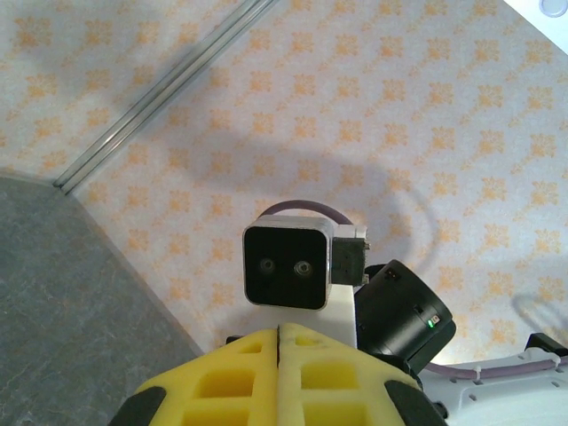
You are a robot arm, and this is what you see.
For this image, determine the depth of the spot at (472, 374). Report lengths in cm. It's about 31.5 cm away.
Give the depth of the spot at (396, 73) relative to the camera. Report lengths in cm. I'd estimate 72.7 cm.
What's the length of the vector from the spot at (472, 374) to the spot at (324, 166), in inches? Around 19.3 in.
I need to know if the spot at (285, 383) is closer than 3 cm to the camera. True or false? False.
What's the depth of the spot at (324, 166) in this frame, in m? 0.731 m.
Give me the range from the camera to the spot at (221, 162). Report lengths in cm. It's 75.5 cm away.
